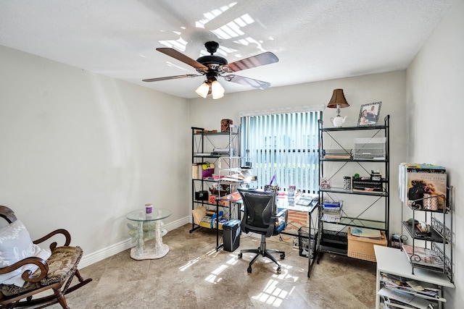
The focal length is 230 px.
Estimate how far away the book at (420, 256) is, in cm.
177.1
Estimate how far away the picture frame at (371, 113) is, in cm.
282.0
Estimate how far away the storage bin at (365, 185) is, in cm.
278.1
